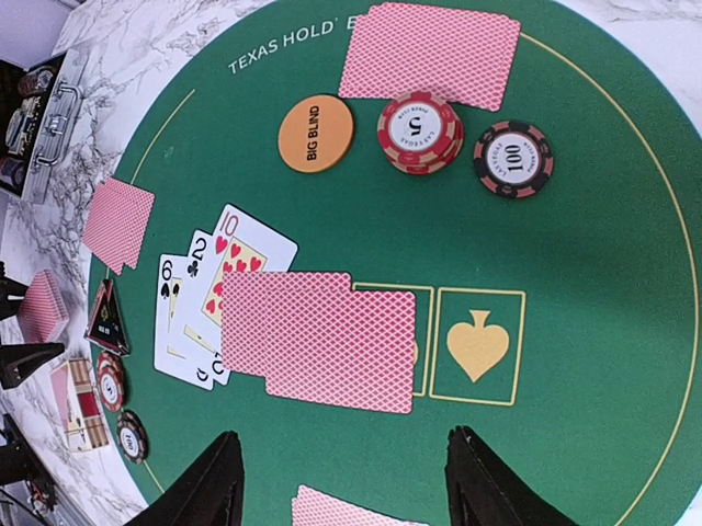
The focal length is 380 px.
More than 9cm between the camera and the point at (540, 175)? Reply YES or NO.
YES

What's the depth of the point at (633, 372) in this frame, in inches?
5.4

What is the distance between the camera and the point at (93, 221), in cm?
31.1

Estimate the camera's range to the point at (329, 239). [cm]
20.6

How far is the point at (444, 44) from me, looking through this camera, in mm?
187

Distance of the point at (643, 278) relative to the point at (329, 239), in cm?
16.5

